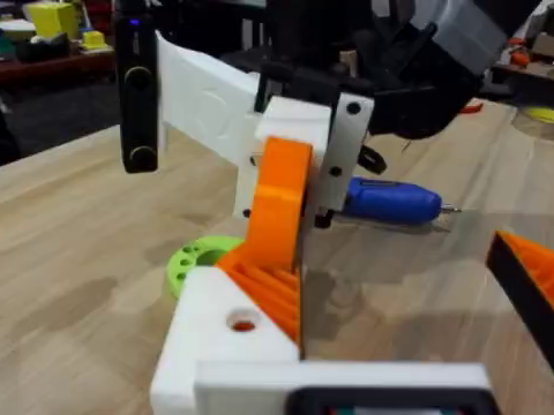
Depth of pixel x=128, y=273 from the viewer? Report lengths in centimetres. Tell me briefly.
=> In camera coordinates, pixel x=128, y=273 has a depth of 41.1 cm.
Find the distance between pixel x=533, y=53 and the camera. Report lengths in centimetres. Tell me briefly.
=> The depth of pixel x=533, y=53 is 184.1 cm.
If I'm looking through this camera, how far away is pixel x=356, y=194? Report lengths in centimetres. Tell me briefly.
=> Looking through the camera, pixel x=356, y=194 is about 48.0 cm away.
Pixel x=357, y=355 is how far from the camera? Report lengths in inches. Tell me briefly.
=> From the viewpoint of this photo, pixel x=357, y=355 is 13.2 in away.
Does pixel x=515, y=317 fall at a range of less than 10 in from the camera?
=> no
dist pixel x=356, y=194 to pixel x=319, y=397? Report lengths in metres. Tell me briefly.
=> The vector from pixel x=356, y=194 to pixel x=319, y=397 has a length of 0.411 m.
